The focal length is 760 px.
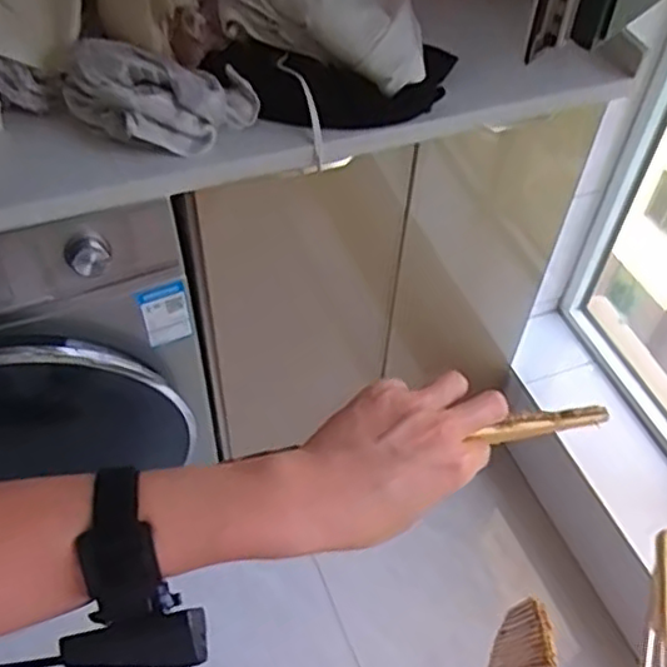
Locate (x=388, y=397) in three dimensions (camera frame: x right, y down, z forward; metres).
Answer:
(0.032, 0.037, 0.431)

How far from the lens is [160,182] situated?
0.902 metres

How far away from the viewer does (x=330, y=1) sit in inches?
37.43

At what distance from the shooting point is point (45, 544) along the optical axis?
35.5 cm

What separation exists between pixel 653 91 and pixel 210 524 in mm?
1230

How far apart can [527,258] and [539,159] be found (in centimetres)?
23.3

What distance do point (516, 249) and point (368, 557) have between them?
0.757m

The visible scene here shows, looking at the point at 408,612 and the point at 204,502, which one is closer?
the point at 204,502

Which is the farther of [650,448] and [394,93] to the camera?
[650,448]

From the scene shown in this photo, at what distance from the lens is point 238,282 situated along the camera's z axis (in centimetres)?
108.2

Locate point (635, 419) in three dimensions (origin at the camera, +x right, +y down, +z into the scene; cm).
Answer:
(66.5, 19.1, 164.7)

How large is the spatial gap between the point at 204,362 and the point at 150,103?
0.408 metres

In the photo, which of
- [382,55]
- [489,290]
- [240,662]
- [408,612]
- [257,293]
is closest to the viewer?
[382,55]

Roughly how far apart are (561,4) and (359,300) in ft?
1.808

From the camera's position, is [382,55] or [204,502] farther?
[382,55]

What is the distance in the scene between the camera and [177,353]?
1138mm

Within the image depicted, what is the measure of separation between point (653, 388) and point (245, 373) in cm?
88.6

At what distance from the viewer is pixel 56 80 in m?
0.926

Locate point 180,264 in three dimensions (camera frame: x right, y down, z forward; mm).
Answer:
(-203, -89, 1039)

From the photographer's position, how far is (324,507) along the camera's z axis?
0.392 metres

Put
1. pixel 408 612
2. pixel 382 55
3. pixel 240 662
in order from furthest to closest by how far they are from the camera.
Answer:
pixel 408 612, pixel 240 662, pixel 382 55

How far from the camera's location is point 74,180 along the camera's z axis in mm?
879

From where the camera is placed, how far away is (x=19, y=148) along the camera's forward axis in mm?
917
